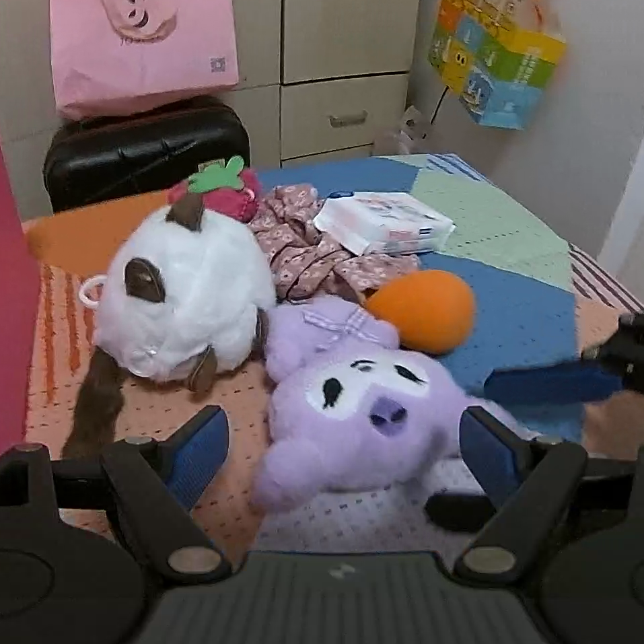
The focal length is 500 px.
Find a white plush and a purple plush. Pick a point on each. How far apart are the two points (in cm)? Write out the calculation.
White plush: pixel (215, 269), depth ≈ 19.4 cm
Purple plush: pixel (365, 415), depth ≈ 17.3 cm
Gap across the image ≈ 7.8 cm
Depth gap = 19.4 - 17.3 = 2.1 cm
Total distance = √(gap across the image² + depth gap²) = √(7.8² + 2.1²) = 8.1 cm
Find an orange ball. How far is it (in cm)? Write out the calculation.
Location: (428, 305)
Edges: (399, 278), (461, 343)
Apparent size = √((461 - 399)² + (343 - 278)²) = 90 px
Real size ≈ 4.2 cm
Depth = focal length · real size / apparent size = 500 · 4.2 / 90 = 23.3 cm
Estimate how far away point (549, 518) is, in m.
0.071
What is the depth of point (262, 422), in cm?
21.0
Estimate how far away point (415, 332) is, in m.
0.225
